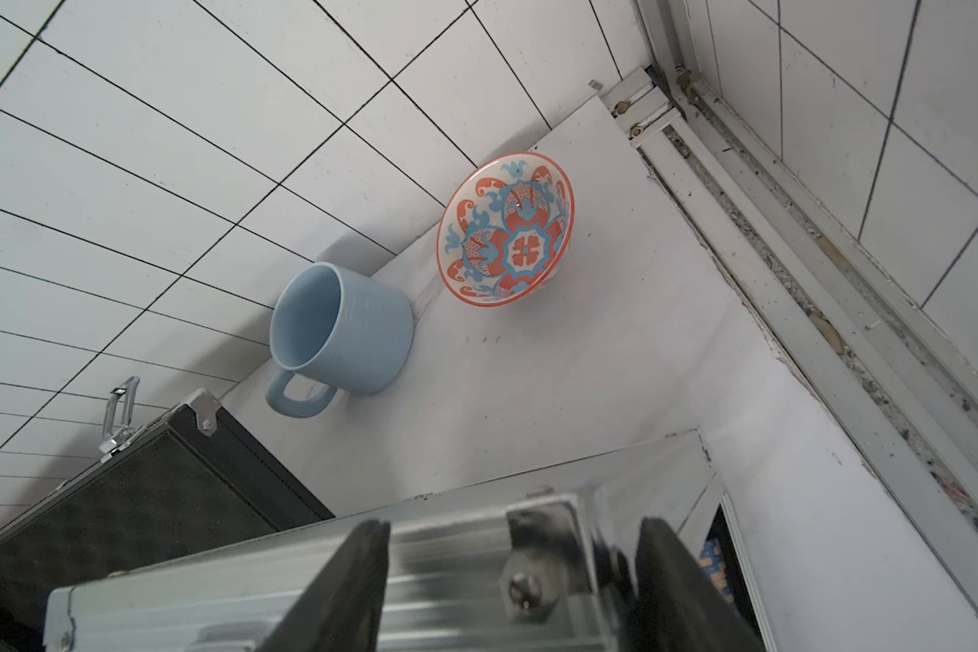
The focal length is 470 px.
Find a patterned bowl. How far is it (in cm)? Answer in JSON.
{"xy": [507, 240], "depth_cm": 40.6}
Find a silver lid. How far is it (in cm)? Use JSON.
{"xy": [224, 587], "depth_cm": 12.3}
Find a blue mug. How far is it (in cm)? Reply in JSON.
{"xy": [338, 333], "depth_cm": 37.1}
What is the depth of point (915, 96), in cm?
19.0
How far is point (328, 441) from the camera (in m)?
0.460
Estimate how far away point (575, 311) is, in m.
0.367
